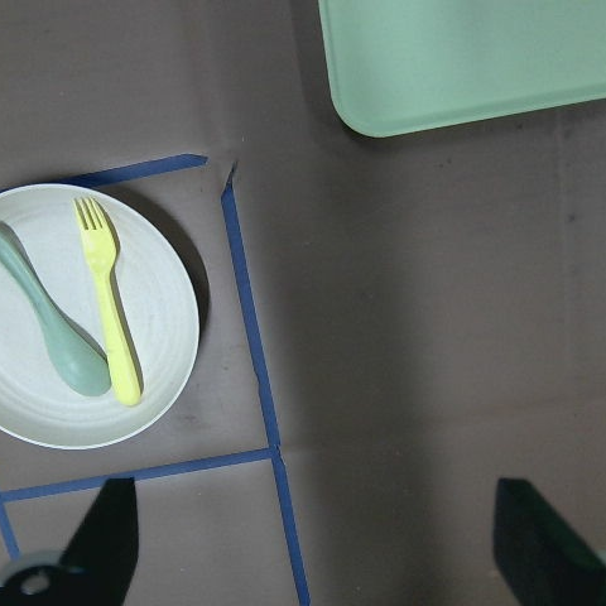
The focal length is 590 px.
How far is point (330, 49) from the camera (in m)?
0.407
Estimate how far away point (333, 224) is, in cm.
43.9
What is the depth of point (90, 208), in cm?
42.3
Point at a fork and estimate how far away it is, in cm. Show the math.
Pixel: (95, 232)
Endpoints: (89, 197), (133, 404)
Size in pixels = √((133 − 89)² + (404 − 197)²) = 212 px
Physical size ≈ 16.2 cm
Distance = focal length × physical size / size in pixels = 590 × 16.2 / 212 = 45.1 cm
